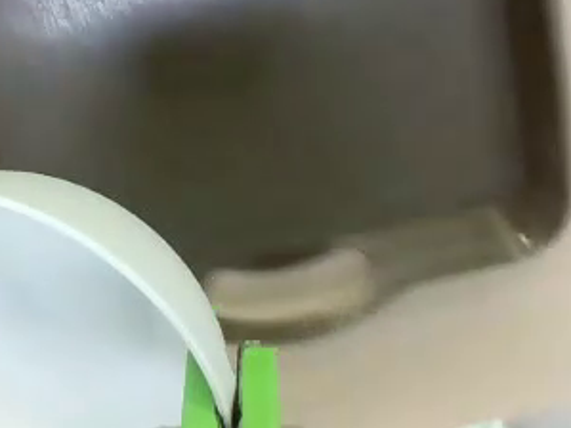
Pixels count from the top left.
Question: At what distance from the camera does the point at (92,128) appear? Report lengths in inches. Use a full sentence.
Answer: The point at (92,128) has a depth from the camera of 12.3 in.

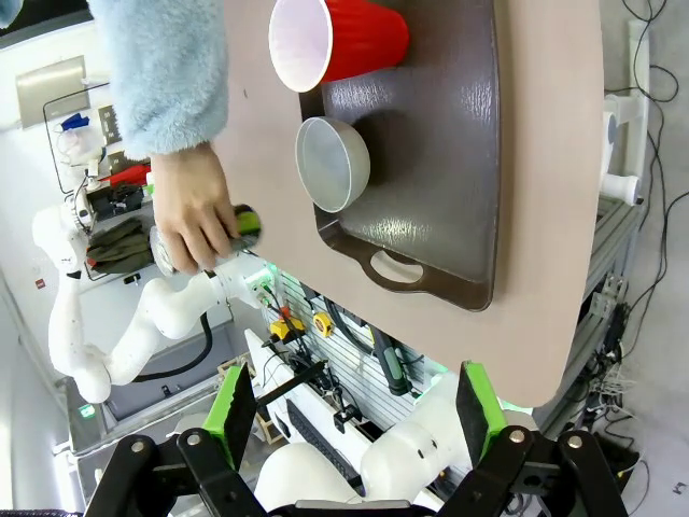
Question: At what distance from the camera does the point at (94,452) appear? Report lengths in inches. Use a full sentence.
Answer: The point at (94,452) has a depth from the camera of 116.2 in.

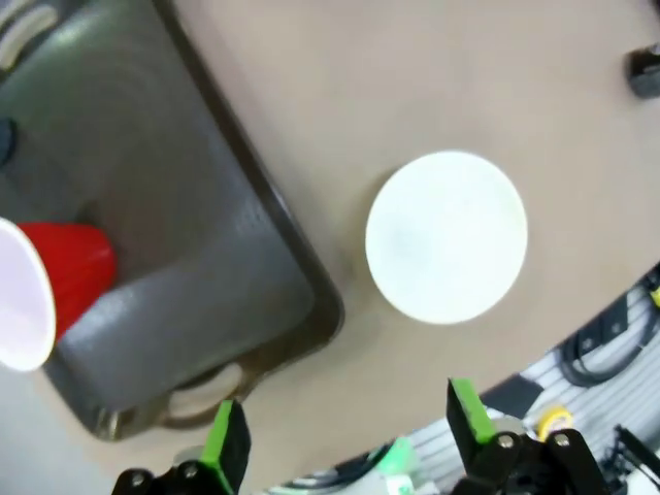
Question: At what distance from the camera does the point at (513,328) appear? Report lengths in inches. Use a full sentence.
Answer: The point at (513,328) has a depth from the camera of 11.7 in.

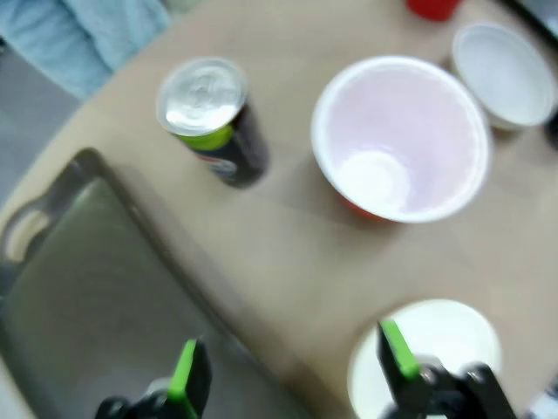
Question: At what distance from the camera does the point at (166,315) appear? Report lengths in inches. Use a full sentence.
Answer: The point at (166,315) has a depth from the camera of 10.0 in.

